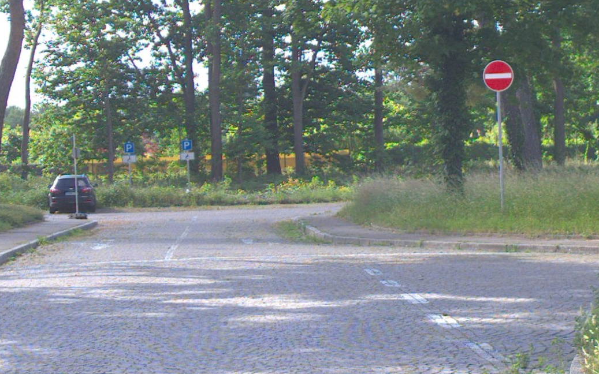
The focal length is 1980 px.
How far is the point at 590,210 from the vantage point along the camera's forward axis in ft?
120

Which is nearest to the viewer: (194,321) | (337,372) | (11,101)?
(337,372)

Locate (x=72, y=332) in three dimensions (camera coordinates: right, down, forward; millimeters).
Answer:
(-2085, 1325, 18141)

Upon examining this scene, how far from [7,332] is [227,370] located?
452 cm

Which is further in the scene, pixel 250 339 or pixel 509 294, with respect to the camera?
pixel 509 294

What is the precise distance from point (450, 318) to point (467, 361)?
4.00 m

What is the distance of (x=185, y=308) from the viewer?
67.6ft

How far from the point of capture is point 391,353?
50.9 ft

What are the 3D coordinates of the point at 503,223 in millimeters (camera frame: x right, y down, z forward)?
(3920, 695, 38162)

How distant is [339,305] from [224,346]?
412cm

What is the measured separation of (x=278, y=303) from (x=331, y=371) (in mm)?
6924

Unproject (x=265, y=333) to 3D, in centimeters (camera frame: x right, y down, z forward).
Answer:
(-30, 129, 1752)

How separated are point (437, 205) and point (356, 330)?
85.0 feet

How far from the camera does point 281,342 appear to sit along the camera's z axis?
54.4 feet

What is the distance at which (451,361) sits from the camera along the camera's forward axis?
14932 mm

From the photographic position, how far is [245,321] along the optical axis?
61.8 ft

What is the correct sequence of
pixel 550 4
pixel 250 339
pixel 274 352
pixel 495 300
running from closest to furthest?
pixel 274 352 → pixel 250 339 → pixel 495 300 → pixel 550 4

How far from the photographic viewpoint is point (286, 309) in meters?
20.3

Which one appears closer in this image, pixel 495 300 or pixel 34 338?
pixel 34 338

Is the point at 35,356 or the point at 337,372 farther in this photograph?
the point at 35,356

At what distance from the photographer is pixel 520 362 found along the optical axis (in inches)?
580

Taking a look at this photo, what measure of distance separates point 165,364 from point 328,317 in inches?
162

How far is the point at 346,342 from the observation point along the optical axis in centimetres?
1647
